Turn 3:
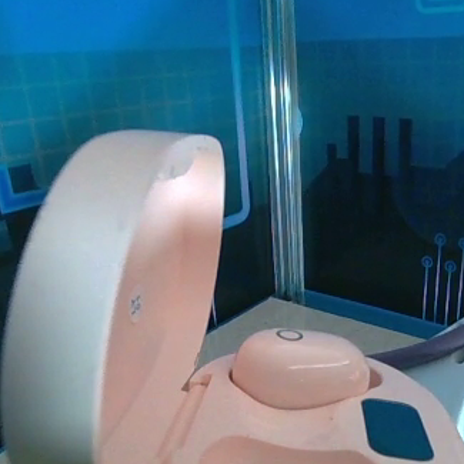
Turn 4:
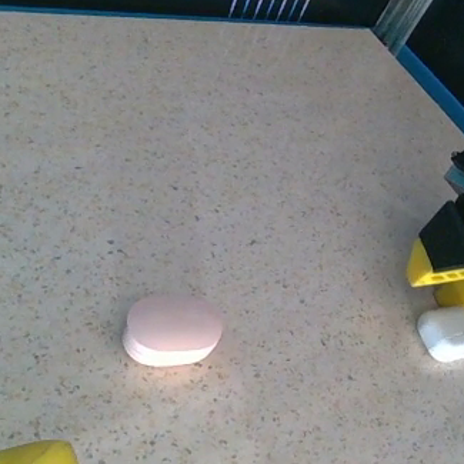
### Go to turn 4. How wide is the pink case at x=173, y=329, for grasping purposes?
around 58 millimetres

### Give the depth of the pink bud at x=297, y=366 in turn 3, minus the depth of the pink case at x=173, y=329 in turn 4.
-254 millimetres

